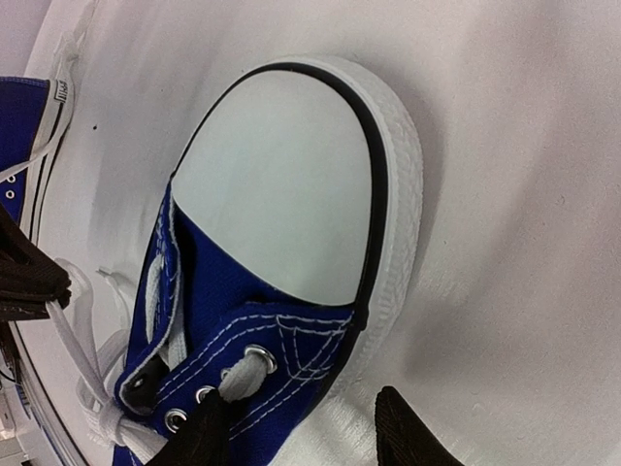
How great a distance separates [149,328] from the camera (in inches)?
3.92

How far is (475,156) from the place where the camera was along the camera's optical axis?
3.48 inches

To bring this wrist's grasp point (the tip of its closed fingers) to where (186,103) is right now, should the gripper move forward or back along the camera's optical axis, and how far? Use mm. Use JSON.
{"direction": "forward", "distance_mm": 55}

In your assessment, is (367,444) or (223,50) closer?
(367,444)

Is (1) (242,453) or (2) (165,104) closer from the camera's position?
(1) (242,453)

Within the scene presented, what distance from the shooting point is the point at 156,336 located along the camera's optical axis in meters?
0.09

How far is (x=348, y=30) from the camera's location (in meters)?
0.11

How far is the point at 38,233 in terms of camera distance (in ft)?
0.90

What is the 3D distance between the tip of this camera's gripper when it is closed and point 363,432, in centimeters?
3.2

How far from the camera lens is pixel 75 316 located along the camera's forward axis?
0.10 metres

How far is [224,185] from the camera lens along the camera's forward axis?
0.08 meters

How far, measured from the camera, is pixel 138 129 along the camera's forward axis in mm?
171

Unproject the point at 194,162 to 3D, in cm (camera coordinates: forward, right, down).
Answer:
(9.1, -3.1, -2.0)

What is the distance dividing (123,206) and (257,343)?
0.485 feet

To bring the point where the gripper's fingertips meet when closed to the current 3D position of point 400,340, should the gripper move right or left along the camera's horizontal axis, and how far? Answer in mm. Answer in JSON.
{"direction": "right", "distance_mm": 29}

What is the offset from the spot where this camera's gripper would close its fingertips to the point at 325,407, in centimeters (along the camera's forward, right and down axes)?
(2.0, 0.6, 1.4)

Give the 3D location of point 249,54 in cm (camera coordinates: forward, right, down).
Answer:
(13.0, -2.3, -7.7)

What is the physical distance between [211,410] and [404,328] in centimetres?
6.3

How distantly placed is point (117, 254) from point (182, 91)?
0.10 m

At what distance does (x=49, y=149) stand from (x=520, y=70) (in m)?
0.32

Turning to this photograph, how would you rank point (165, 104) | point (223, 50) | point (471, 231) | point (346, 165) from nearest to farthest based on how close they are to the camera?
point (346, 165) < point (471, 231) < point (223, 50) < point (165, 104)

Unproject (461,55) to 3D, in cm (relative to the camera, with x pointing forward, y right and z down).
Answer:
(8.8, 5.0, -5.7)

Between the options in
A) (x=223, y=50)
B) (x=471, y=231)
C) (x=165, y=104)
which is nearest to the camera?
(x=471, y=231)

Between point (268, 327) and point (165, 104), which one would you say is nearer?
point (268, 327)

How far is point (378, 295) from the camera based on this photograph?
7.5 centimetres

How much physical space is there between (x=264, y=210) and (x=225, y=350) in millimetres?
34
